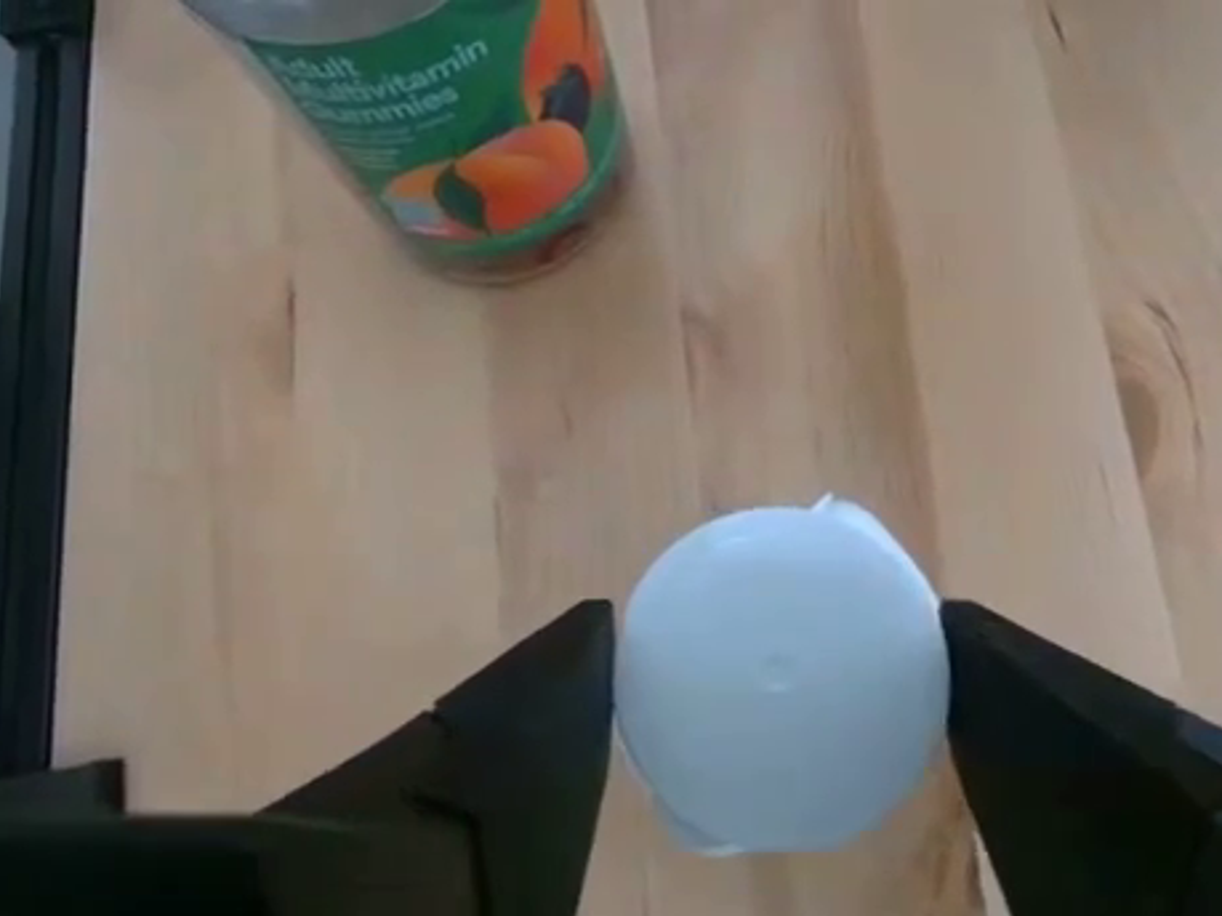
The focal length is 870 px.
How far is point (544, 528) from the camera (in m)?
0.191
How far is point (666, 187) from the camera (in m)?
0.207
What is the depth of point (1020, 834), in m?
0.085
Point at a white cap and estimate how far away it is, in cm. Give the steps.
Position in the image: (778, 651)
Edges: (755, 509), (805, 847)
Size in the image = √((805 − 755)² + (847 − 509)²) = 342 px
Actual size ≈ 3.9 cm
Distance from the camera = focal length × actual size / size in the image = 870 × 3.9 / 342 = 9.9 cm
